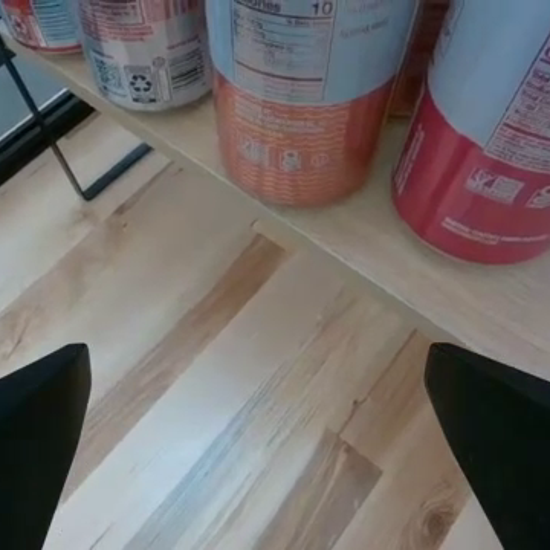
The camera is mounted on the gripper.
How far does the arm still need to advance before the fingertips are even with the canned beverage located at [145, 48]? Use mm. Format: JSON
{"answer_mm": 115}

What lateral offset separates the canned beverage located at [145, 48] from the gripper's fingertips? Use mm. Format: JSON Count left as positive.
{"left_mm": 37}

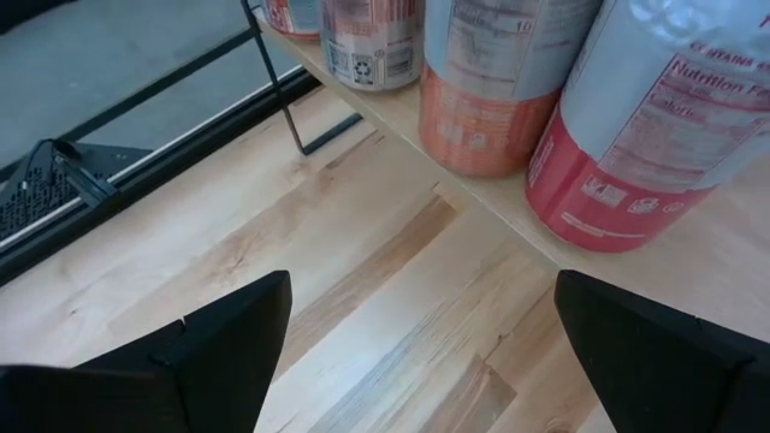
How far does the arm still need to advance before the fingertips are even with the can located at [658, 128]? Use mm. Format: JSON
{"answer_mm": 23}

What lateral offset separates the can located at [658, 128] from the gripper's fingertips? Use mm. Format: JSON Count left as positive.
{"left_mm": -72}

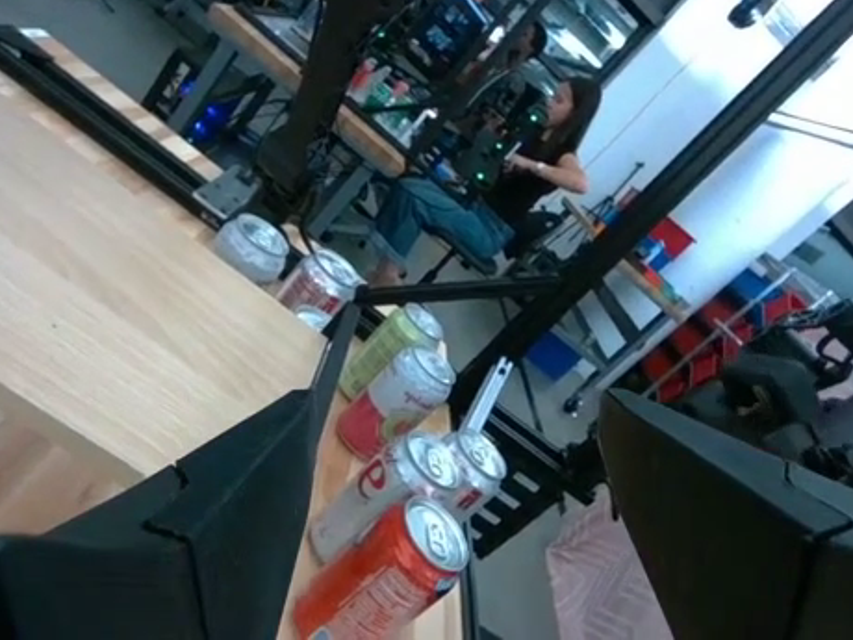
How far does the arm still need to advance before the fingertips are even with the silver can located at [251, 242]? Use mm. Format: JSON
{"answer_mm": 368}

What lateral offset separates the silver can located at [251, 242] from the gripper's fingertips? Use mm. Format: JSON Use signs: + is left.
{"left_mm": 130}

